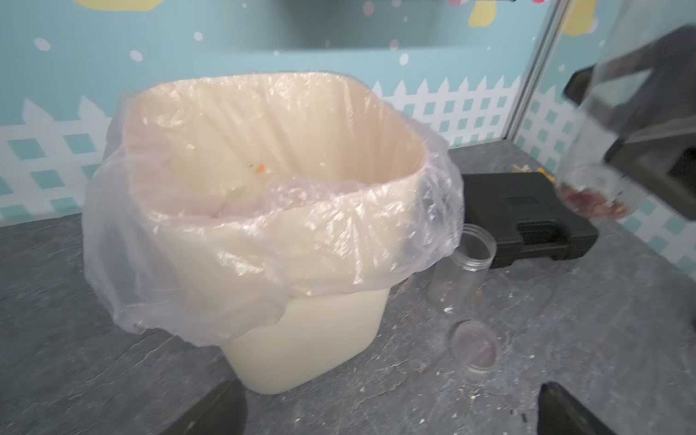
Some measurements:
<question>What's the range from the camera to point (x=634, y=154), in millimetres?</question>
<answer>140 millimetres</answer>
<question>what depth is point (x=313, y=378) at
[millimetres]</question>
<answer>376 millimetres</answer>
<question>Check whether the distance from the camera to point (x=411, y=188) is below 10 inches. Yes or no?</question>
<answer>Yes</answer>
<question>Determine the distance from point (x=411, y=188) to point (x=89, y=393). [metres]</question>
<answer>0.404 metres</answer>
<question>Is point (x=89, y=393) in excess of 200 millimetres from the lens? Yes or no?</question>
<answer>Yes</answer>
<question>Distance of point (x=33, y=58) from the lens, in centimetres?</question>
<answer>47.0 centimetres</answer>
